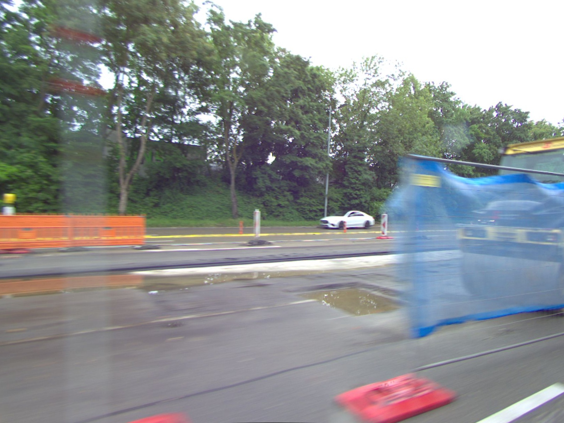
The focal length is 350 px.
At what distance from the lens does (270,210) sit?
28404 mm

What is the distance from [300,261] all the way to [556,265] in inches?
247

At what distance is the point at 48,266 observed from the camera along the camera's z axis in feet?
25.8

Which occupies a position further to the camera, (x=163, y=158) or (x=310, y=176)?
(x=310, y=176)

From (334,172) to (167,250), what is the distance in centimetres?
2758

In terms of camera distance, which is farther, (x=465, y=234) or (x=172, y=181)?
(x=172, y=181)

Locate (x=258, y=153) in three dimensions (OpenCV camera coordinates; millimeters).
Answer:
(-2057, -4889, 30209)

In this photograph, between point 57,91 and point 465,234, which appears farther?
point 465,234

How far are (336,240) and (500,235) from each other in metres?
11.5

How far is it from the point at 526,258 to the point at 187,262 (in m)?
7.08

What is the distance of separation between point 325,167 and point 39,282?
2343 cm

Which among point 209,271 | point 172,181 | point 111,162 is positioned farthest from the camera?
point 111,162

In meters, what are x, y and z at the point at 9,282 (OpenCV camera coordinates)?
(-7.60, 1.92, 9.53)

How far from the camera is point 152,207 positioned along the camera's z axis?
23.9 meters

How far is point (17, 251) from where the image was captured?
376 inches

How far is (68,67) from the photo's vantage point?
1581 millimetres

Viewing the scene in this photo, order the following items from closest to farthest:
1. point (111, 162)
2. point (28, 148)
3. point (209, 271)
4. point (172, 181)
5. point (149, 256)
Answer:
1. point (209, 271)
2. point (149, 256)
3. point (28, 148)
4. point (172, 181)
5. point (111, 162)

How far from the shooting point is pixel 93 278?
423 inches

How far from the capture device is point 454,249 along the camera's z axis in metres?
3.53

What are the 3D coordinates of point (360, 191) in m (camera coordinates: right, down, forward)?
(7.08, -1.70, 31.61)

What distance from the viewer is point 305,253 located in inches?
440

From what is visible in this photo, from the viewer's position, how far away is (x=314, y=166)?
28.5 metres

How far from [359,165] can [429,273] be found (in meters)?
29.2
